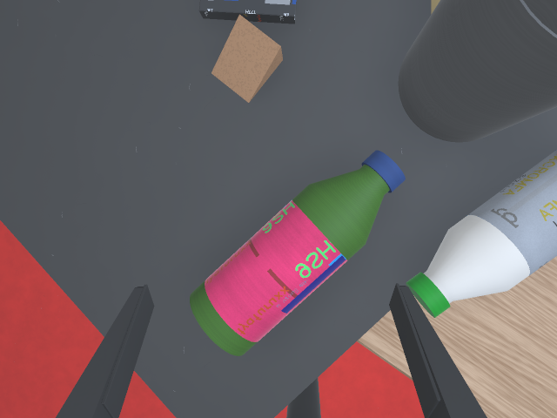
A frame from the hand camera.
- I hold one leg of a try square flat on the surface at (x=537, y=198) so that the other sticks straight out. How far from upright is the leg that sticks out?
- 37 deg
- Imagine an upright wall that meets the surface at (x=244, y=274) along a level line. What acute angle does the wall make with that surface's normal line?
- 27 deg
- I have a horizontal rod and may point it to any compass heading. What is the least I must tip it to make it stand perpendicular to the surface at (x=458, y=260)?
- 47 deg
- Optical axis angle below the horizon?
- 86 deg
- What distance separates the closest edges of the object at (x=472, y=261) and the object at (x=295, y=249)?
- 4.1cm
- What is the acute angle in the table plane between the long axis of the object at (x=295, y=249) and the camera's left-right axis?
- 43 deg
